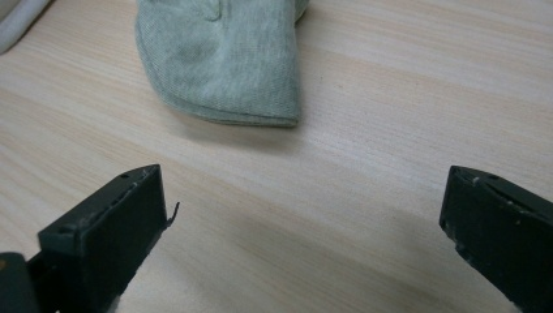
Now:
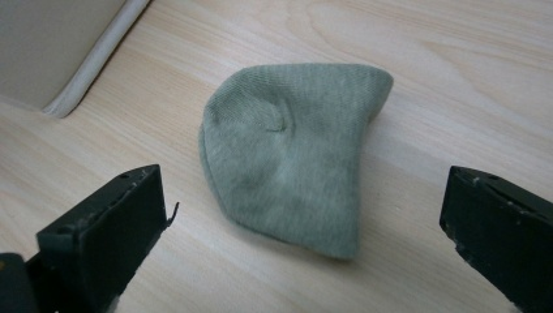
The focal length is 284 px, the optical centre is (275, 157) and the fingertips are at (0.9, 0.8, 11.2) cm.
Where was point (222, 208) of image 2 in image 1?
[156, 82]
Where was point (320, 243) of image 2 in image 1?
[257, 102]
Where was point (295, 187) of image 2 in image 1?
[232, 57]
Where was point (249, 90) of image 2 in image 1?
out of view
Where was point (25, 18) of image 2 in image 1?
out of view
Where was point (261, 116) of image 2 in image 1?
[199, 6]
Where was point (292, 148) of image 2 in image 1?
[229, 29]
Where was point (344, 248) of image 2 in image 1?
[284, 105]
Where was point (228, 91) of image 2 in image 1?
out of view
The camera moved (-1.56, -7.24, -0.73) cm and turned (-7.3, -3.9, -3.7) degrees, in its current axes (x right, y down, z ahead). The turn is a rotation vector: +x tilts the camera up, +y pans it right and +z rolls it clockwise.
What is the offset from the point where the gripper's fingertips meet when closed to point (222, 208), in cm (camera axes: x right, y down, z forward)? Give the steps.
Same point in image 1: (156, 82)
Lens distortion: small
Corrected for the turn = (156, 82) rotated by (7.3, 3.9, 3.7) degrees = (180, 37)
Shift in y = 37 - 208 = -171 px
Pixels from centre = 37 - 157 = -120 px
Depth = (focal length * move down - pixels from centre * move ahead) / shift = (284 * (-7.24) - (-120) * (-0.73)) / (-171) = (-2056.16 - 87.6) / (-171) = -2143.76 / (-171) = 12.5 cm
Right of the camera = (x - centre x) * depth / focal length = (222 - 275) * 12.5 / 284 = -2.3 cm
Down from the camera = (y - centre y) * depth / focal length = (208 - 157) * 12.5 / 284 = 2.2 cm
Offset = (right, down, depth) - fingertips = (-2.3, 2.2, 12.5) - (0.9, 0.8, 11.2) = (-3.2, 1.4, 1.3) cm
If I closed now, would that point be between the fingertips? no
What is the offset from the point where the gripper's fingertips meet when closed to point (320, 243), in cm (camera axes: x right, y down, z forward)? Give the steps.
Same point in image 1: (257, 102)
Lens distortion: small
Corrected for the turn = (257, 102) rotated by (7.3, 3.9, 3.7) degrees = (281, 63)
Shift in y = 63 - 243 = -180 px
Pixels from centre = 63 - 157 = -94 px
Depth = (focal length * move down - pixels from centre * move ahead) / shift = (284 * (-7.24) - (-94) * (-0.73)) / (-180) = (-2056.16 - 68.62) / (-180) = -2124.78 / (-180) = 11.8 cm
Right of the camera = (x - centre x) * depth / focal length = (320 - 275) * 11.8 / 284 = 1.9 cm
Down from the camera = (y - centre y) * depth / focal length = (243 - 157) * 11.8 / 284 = 3.6 cm
Offset = (right, down, depth) - fingertips = (1.9, 3.6, 11.8) - (0.9, 0.8, 11.2) = (1.0, 2.8, 0.6) cm
If I closed now, would that point be between the fingertips? no
